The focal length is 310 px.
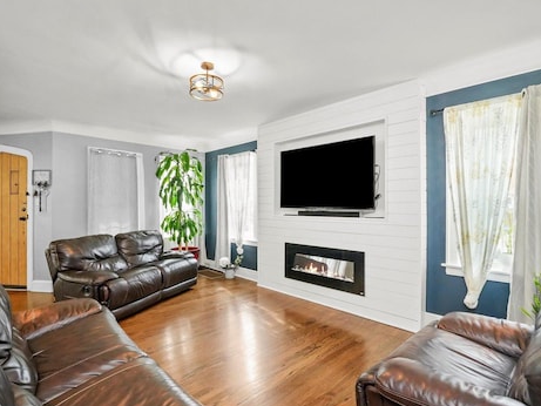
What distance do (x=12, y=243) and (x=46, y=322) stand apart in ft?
12.6

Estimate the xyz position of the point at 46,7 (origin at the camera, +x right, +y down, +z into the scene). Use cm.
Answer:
(-145, -126, 201)

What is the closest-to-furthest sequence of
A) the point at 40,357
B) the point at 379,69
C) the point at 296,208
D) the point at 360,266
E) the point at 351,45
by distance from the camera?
the point at 40,357
the point at 351,45
the point at 379,69
the point at 360,266
the point at 296,208

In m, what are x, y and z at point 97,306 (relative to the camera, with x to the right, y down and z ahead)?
(-1.23, 0.74, 2.21)

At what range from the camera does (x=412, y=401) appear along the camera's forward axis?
1159 millimetres

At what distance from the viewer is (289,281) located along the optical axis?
14.5 ft

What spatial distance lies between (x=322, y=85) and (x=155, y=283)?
303cm

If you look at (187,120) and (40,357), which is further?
(187,120)

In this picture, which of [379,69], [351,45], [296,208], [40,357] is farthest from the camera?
[296,208]

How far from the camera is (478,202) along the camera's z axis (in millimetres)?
2870

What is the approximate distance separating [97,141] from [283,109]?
3.16 metres

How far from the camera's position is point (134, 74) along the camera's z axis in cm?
302

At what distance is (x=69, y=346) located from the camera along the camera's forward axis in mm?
1680

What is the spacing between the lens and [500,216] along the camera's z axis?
274 cm

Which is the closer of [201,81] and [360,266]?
[201,81]

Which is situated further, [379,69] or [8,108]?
[8,108]

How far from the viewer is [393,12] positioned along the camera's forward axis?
2.11m

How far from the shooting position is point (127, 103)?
393cm

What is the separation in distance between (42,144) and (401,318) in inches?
215

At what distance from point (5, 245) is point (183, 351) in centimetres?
403

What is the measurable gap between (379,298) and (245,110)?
2.88 metres

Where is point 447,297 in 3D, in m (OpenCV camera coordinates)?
(1.76, 0.94, 3.12)

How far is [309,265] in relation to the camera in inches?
165
